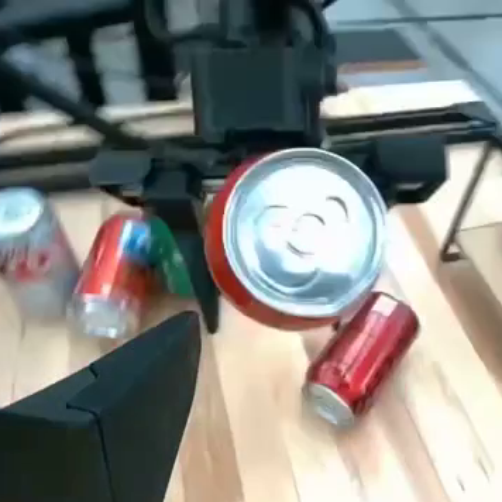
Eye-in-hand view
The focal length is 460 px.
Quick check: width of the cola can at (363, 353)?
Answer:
About 59 millimeters.
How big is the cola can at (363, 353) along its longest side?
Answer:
About 127 millimeters.
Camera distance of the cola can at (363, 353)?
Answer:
About 395 millimeters.
